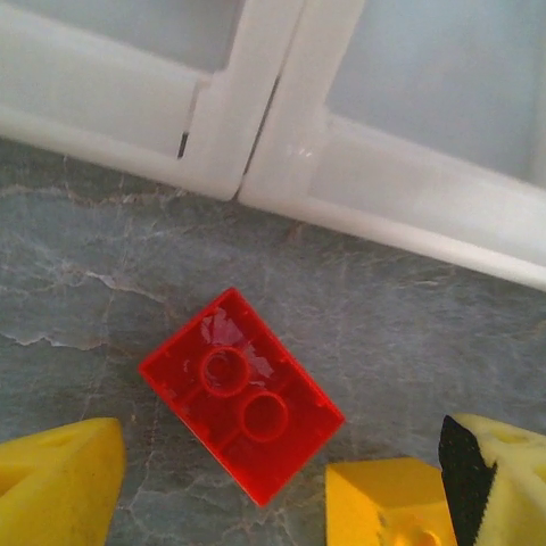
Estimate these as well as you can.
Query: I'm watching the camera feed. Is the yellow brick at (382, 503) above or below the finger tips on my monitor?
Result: below
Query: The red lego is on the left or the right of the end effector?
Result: left
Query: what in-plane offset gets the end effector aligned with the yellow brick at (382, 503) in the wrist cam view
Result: right by 26 mm and down by 28 mm
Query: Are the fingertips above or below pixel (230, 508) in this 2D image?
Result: above
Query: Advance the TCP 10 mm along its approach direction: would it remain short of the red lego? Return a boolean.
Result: true
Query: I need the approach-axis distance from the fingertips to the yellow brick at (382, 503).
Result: 6 mm
